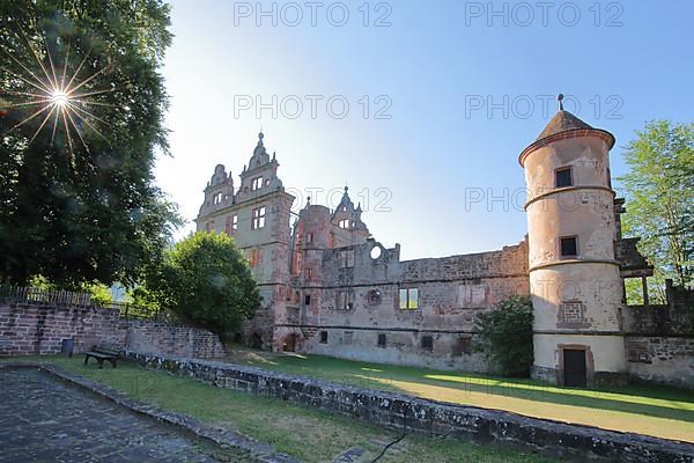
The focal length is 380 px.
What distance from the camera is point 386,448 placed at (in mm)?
4555

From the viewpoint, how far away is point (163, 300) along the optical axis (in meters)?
19.2

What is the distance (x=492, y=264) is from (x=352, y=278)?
29.2 feet

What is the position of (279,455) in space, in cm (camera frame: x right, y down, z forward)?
(-72, 239, 402)

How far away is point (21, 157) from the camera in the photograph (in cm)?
1402

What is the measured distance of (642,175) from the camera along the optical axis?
60.3 feet

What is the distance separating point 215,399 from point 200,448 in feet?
8.32

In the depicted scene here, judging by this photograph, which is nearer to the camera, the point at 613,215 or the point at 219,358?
the point at 613,215

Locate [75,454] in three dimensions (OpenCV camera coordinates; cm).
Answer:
(-297, 244, 412)

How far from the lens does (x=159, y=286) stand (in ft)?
60.0

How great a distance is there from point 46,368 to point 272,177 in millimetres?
17820

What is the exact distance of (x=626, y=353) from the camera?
1348 centimetres

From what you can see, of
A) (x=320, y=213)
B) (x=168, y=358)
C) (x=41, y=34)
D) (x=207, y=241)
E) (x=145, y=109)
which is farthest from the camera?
(x=320, y=213)

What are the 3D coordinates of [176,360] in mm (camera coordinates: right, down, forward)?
(-4303, 3253, 9469)

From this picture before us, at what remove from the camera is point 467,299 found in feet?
62.2

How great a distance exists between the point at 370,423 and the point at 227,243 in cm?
1675

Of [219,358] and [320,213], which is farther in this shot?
[320,213]

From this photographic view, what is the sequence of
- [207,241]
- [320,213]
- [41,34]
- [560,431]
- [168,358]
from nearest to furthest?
[560,431] → [168,358] → [41,34] → [207,241] → [320,213]

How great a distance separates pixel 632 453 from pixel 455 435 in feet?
6.06

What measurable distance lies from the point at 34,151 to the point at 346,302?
56.2ft

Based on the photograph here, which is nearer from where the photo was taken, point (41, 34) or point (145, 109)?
point (41, 34)

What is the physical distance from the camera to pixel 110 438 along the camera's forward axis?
15.4 ft

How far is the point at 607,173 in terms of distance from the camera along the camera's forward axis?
14.6 meters
